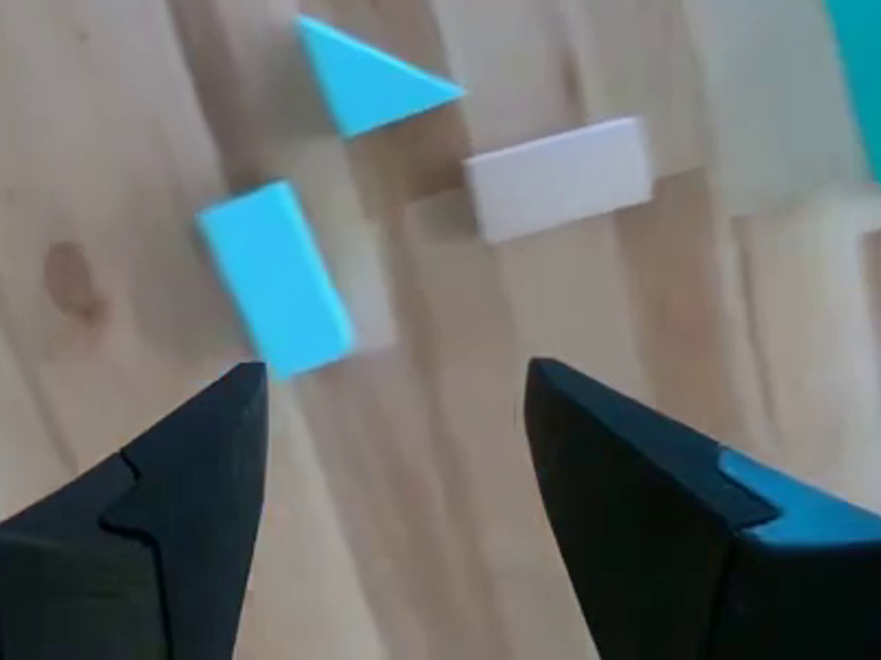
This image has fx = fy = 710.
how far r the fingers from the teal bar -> 12 centimetres.
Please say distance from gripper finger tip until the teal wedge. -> 13 centimetres.
